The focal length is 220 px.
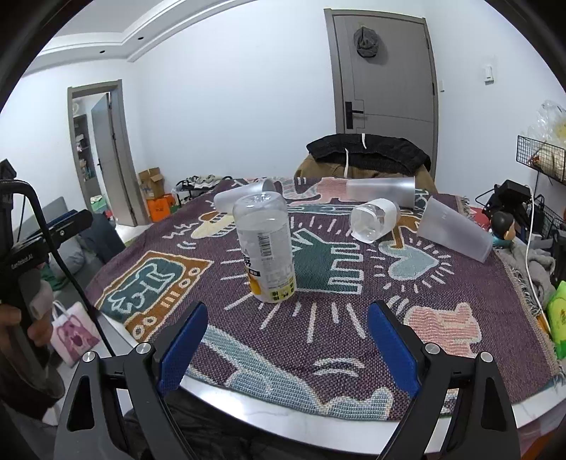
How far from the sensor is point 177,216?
50.5 centimetres

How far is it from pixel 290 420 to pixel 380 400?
0.272ft

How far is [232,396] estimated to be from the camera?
167mm

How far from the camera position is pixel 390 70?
3.831ft

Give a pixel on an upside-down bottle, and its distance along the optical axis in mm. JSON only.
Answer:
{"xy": [267, 246], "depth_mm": 232}

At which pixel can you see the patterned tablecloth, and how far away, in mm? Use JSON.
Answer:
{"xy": [318, 318], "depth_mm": 246}

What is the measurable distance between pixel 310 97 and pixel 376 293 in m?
1.763

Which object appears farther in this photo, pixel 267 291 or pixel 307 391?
pixel 267 291

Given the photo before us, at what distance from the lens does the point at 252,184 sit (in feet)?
1.625

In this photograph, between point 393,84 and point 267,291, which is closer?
point 267,291

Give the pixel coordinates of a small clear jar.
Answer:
[373,219]

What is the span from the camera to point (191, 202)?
566mm

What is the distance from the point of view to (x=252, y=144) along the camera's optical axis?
72.40 inches

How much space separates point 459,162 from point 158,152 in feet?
9.731

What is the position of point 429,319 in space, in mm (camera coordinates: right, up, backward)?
(173, -91, -210)

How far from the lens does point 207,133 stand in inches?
73.92

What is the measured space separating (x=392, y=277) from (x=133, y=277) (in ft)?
1.458

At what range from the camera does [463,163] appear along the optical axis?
0.976m

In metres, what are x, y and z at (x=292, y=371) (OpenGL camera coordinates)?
(0.006, -0.126, -0.189)

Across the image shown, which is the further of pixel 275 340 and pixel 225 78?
pixel 225 78
